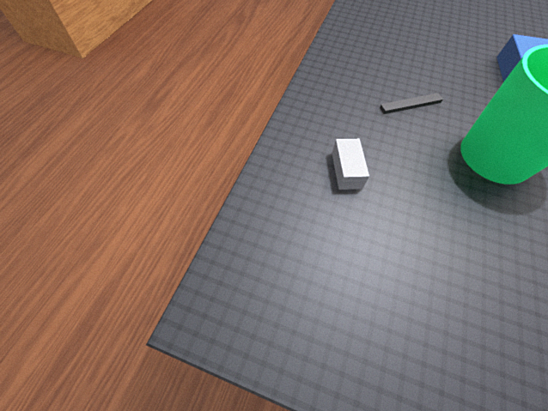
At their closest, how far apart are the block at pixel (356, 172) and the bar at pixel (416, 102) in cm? 7.8
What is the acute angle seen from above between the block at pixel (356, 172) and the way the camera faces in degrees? 5
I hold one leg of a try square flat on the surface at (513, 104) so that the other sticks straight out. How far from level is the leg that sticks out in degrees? 3
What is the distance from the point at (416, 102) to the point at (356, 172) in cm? 15.9
